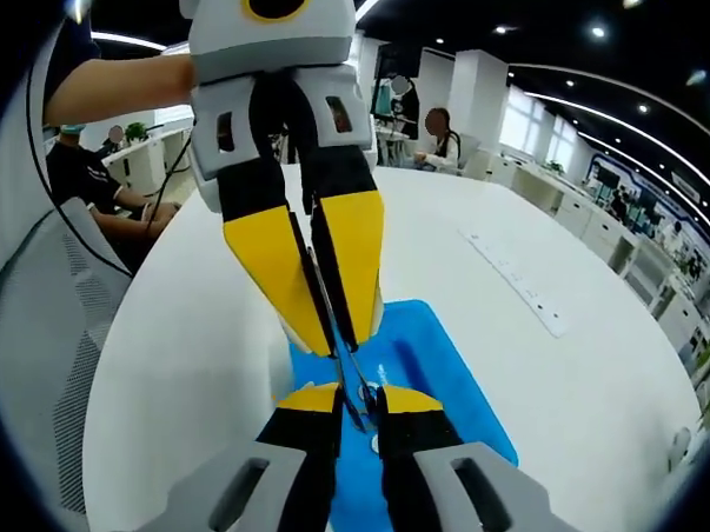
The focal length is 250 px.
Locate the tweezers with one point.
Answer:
[323,297]

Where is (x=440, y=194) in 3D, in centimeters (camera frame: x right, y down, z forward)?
(24.0, -20.2, 65.3)

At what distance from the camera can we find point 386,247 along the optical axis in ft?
1.26

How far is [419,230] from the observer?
449mm

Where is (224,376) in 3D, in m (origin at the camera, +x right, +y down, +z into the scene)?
(-0.117, 0.096, 0.184)

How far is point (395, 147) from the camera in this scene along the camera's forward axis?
2.15 meters

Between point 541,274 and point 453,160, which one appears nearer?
point 541,274

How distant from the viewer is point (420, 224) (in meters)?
0.47

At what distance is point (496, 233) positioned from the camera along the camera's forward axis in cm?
49.8

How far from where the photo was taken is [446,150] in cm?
197.3

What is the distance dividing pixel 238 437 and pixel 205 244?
0.972 feet

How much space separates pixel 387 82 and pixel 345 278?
80.57 inches

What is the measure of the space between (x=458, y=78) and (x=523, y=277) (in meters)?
4.46

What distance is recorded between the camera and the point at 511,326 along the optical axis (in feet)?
0.89

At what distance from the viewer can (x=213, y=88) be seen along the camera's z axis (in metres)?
0.08

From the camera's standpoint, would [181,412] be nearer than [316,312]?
No

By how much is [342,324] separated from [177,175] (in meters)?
4.17

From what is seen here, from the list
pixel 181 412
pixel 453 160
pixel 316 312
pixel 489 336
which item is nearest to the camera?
pixel 316 312
